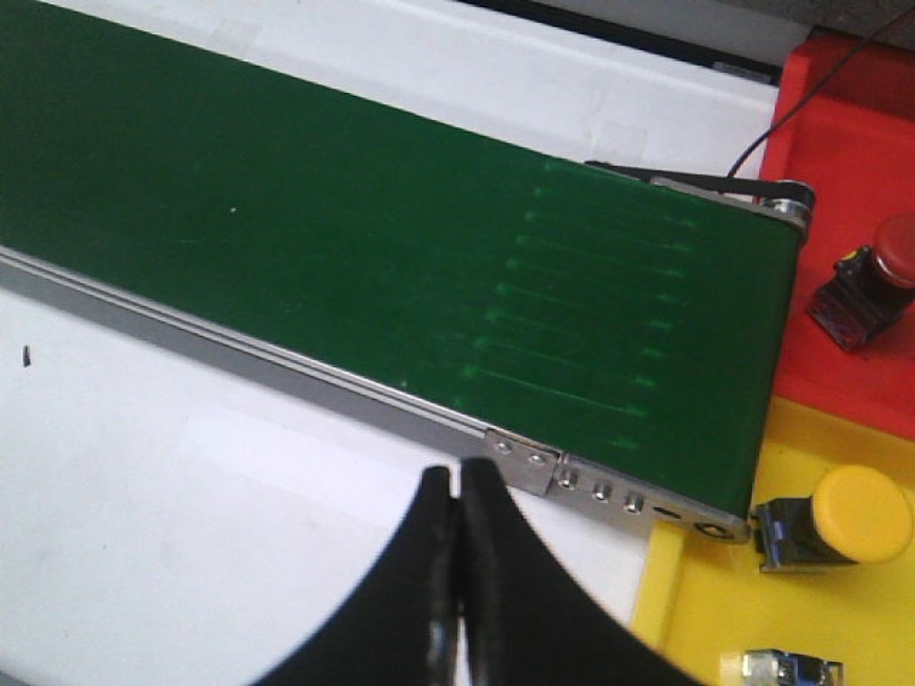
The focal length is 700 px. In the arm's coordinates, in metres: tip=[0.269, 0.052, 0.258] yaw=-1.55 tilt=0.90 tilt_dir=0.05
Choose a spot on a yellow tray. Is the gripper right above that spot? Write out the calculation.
Yellow tray: pixel (706, 608)
Spot straight below the gripper: (490, 646)
Offset right in the image: about 0.100 m
Offset up in the image: about 0.021 m
Image right, in the arm's axes = (cos(yaw), sin(yaw)) = (cos(-1.55), sin(-1.55)) = (0.021, -1.000)
Image up, in the arm's axes = (-sin(yaw), cos(yaw)) = (1.000, 0.021)
Move = offset right * image right + offset up * image up = 0.100 * (0.021, -1.000) + 0.021 * (1.000, 0.021) = (0.023, -0.100) m
New position = tip + move = (0.269, 0.052) + (0.023, -0.100) = (0.292, -0.048) m
Distance to move = sqrt(0.023^2 + (-0.100)^2) = 0.103 m
Lined up (within 0.02 m)? 0.103 >= 0.02, so no
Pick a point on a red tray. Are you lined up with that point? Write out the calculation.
Red tray: pixel (849, 142)
Spot straight below the gripper: (490, 646)
Offset right in the image: about 0.242 m
Offset up in the image: about 0.290 m
Image right, in the arm's axes = (cos(yaw), sin(yaw)) = (cos(-1.55), sin(-1.55)) = (0.021, -1.000)
Image up, in the arm's axes = (-sin(yaw), cos(yaw)) = (1.000, 0.021)
Move = offset right * image right + offset up * image up = 0.242 * (0.021, -1.000) + 0.290 * (1.000, 0.021) = (0.295, -0.236) m
New position = tip + move = (0.269, 0.052) + (0.295, -0.236) = (0.564, -0.184) m
Distance to move = sqrt(0.295^2 + (-0.236)^2) = 0.378 m
Lined up (within 0.02 m)? 0.378 >= 0.02, so no
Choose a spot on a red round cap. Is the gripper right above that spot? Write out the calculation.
Red round cap: pixel (894, 242)
Spot straight below the gripper: (490, 646)
Offset right in the image: about 0.195 m
Offset up in the image: about 0.162 m
Image right, in the arm's axes = (cos(yaw), sin(yaw)) = (cos(-1.55), sin(-1.55)) = (0.021, -1.000)
Image up, in the arm's axes = (-sin(yaw), cos(yaw)) = (1.000, 0.021)
Move = offset right * image right + offset up * image up = 0.195 * (0.021, -1.000) + 0.162 * (1.000, 0.021) = (0.166, -0.192) m
New position = tip + move = (0.269, 0.052) + (0.166, -0.192) = (0.435, -0.140) m
Distance to move = sqrt(0.166^2 + (-0.192)^2) = 0.254 m
Lined up (within 0.02 m)? 0.254 >= 0.02, so no
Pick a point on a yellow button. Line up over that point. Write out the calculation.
Yellow button: pixel (862, 513)
Spot straight below the gripper: (490, 646)
Offset right in the image: about 0.146 m
Offset up in the image: about 0.041 m
Image right, in the arm's axes = (cos(yaw), sin(yaw)) = (cos(-1.55), sin(-1.55)) = (0.021, -1.000)
Image up, in the arm's axes = (-sin(yaw), cos(yaw)) = (1.000, 0.021)
Move = offset right * image right + offset up * image up = 0.146 * (0.021, -1.000) + 0.041 * (1.000, 0.021) = (0.044, -0.145) m
New position = tip + move = (0.269, 0.052) + (0.044, -0.145) = (0.313, -0.093) m
Distance to move = sqrt(0.044^2 + (-0.145)^2) = 0.152 m
Lined up before the move (within 0.02 m)? 0.152 >= 0.02, so no
